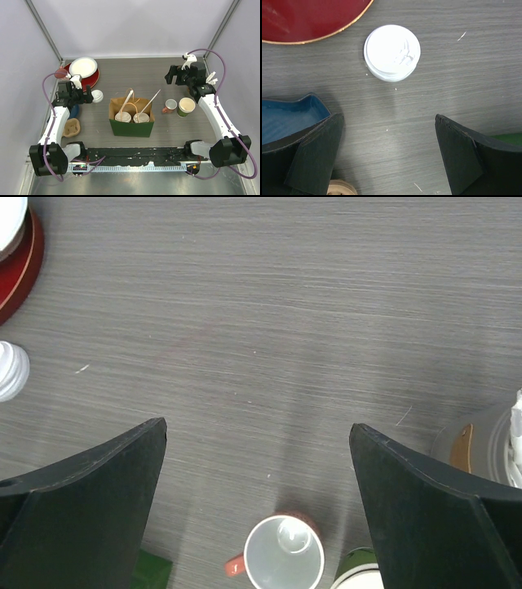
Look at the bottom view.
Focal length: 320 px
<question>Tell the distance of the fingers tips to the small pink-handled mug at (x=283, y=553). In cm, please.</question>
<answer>Close to 18.6 centimeters.</answer>
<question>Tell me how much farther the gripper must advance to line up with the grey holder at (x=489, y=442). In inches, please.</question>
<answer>The grey holder at (x=489, y=442) is 1.2 inches ahead.</answer>
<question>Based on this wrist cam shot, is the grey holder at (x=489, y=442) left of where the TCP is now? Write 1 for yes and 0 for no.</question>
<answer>0</answer>
